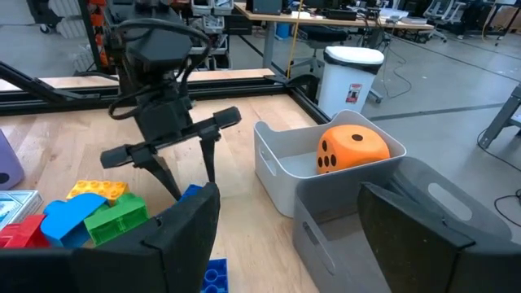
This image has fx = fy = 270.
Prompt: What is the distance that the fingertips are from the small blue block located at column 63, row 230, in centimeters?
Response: About 28.2 centimeters straight-line.

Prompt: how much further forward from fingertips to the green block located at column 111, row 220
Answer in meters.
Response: It's 0.149 meters.

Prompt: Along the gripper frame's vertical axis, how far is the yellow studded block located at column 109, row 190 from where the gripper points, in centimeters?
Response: The gripper should go 11.5 centimeters down.

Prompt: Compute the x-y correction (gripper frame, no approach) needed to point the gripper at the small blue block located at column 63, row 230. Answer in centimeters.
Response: It's 21.8 centimeters to the left and 12.2 centimeters down.

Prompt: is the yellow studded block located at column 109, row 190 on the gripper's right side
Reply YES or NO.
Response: NO

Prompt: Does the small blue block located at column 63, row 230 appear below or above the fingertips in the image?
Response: In the image, the small blue block located at column 63, row 230 is below the fingertips.

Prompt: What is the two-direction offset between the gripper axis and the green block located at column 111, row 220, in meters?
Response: To center the green block located at column 111, row 220 on the tool axis, the gripper moves 0.179 meters to the left and 0.124 meters down.

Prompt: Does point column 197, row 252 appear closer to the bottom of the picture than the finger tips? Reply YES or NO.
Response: YES.

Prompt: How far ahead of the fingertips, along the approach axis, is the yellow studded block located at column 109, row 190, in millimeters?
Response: 202 millimeters more.

